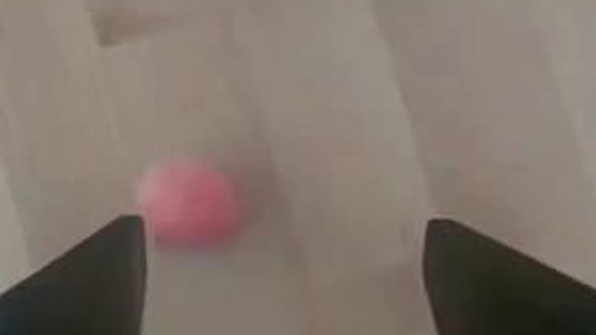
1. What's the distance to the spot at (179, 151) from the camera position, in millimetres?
221 mm
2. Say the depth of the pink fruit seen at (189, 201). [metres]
0.193 m
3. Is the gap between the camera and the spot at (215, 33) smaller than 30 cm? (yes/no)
yes
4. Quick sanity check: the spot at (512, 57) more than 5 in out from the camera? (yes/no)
yes
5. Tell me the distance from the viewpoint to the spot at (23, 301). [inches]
2.7 in
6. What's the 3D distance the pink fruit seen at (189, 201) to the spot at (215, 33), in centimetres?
6.2 cm
